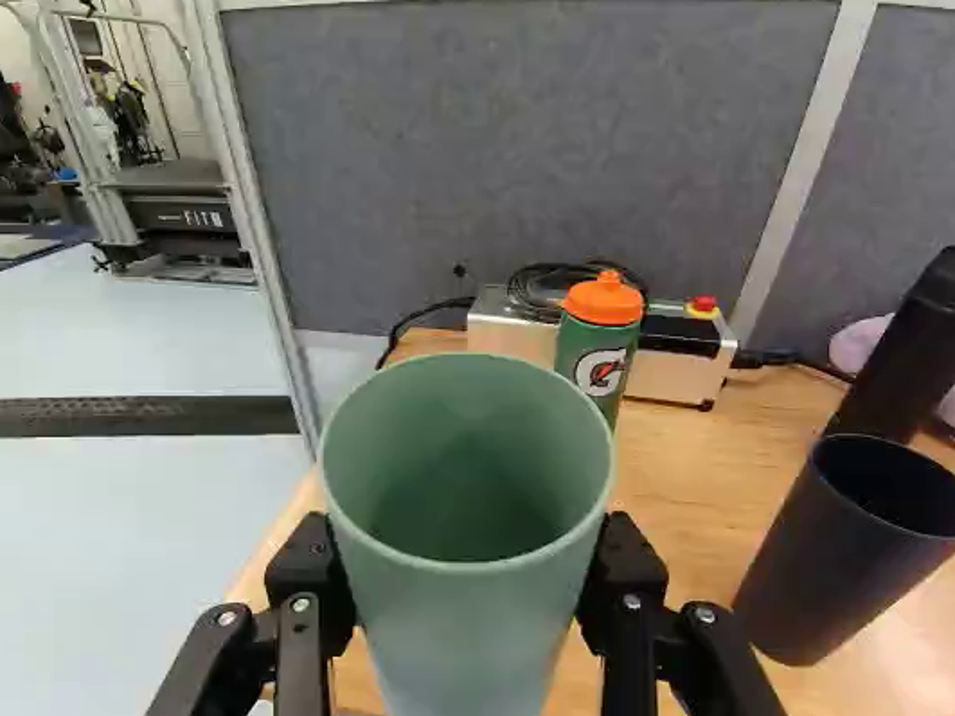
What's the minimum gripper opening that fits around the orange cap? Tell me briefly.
0.066 m, roughly.
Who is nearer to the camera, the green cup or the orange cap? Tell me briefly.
Closer: the green cup
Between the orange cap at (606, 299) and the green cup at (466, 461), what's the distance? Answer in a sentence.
They're about 0.273 m apart.
